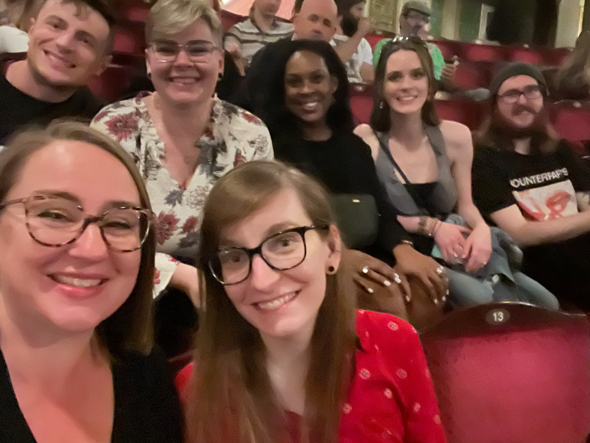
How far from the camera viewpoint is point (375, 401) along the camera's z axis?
728 mm

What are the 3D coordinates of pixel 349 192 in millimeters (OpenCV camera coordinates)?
(132, -71, 1182)

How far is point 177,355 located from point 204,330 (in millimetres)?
207

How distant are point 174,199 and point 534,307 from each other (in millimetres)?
779

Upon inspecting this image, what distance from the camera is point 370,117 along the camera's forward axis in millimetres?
1383

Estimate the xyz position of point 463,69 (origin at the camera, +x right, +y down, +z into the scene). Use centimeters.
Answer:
(94, -85, 273)

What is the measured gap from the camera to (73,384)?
0.62 m

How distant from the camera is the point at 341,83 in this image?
1.22 metres

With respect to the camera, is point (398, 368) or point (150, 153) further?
point (150, 153)

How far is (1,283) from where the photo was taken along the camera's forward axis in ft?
1.89

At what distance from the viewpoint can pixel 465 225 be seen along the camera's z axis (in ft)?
4.40

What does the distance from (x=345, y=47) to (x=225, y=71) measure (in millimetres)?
560

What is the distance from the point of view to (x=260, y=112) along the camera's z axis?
1.23m

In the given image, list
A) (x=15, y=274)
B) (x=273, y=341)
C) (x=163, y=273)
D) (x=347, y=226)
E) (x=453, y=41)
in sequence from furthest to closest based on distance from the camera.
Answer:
(x=453, y=41) > (x=347, y=226) > (x=163, y=273) > (x=273, y=341) > (x=15, y=274)

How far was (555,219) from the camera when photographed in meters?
1.43

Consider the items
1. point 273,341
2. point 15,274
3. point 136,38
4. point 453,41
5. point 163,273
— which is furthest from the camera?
point 453,41

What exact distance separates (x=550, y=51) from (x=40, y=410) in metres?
3.09

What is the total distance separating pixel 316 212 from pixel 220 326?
22 centimetres

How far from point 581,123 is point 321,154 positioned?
160 cm

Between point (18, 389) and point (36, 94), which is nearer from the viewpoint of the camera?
point (18, 389)

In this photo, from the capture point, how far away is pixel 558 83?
2372mm

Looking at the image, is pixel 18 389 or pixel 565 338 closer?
pixel 18 389

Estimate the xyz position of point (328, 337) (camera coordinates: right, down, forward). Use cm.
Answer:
(5, 17, 72)
